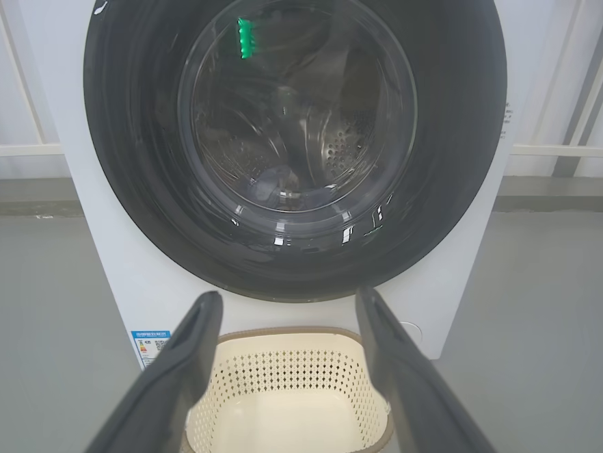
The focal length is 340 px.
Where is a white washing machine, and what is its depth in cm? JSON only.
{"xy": [288, 134], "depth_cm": 44.8}
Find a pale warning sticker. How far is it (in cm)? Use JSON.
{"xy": [151, 339], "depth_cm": 58.3}
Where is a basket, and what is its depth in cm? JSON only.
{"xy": [288, 433], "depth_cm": 55.5}
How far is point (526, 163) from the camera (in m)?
1.41
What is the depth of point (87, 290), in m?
0.86
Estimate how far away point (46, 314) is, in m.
0.79
